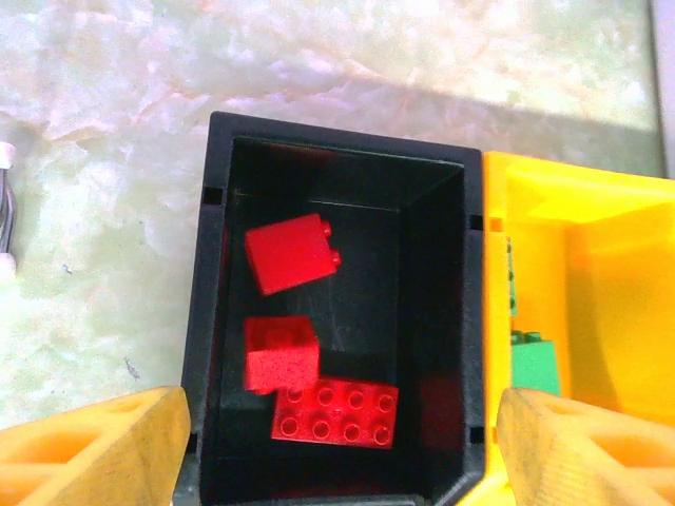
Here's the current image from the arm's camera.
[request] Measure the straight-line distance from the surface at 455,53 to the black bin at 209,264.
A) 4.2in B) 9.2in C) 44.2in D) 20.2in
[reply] B
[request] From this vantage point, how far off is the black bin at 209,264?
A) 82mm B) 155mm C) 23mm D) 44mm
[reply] B
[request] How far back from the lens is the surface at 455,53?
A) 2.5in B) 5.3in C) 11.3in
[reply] C
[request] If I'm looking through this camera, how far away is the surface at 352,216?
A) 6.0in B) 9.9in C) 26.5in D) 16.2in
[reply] B
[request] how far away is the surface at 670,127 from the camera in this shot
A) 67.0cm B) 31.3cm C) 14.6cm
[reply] B
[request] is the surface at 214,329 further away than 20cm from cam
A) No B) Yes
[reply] A
